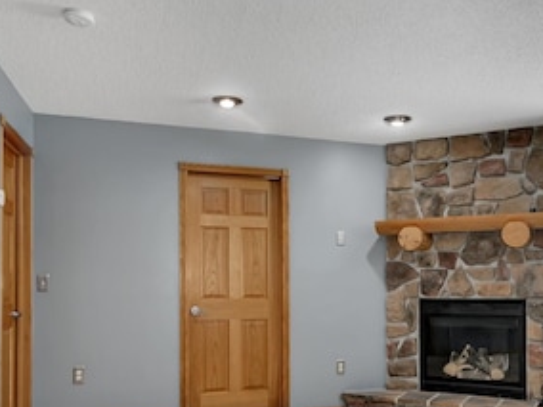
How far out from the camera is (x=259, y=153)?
4637 mm

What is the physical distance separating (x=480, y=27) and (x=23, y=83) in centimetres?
272

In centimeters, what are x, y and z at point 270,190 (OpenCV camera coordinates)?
(2, -9, 469)

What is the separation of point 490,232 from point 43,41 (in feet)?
10.9

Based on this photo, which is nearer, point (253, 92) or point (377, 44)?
point (377, 44)

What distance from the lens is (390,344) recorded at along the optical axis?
4.55 metres

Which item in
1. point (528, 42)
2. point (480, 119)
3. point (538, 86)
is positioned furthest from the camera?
point (480, 119)

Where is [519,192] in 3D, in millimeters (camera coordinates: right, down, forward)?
(1976, -92, 4185)

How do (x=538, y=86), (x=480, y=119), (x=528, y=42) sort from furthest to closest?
(x=480, y=119)
(x=538, y=86)
(x=528, y=42)

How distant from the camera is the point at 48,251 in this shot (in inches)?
167

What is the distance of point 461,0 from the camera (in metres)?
2.45

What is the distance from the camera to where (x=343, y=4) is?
2559 mm

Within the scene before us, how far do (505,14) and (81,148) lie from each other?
309 cm

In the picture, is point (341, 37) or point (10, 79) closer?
point (341, 37)

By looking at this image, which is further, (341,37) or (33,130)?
(33,130)

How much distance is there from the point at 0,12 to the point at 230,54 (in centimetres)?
104

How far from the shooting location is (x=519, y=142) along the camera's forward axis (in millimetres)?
4247

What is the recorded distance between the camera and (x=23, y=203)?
416 centimetres

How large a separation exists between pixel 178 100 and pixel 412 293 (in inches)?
93.9

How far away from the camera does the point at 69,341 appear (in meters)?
4.15

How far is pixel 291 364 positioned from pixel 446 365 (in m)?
1.33

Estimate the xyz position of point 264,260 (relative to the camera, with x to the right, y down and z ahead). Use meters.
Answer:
(-0.03, 0.49, 4.60)

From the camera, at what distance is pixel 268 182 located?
4707mm
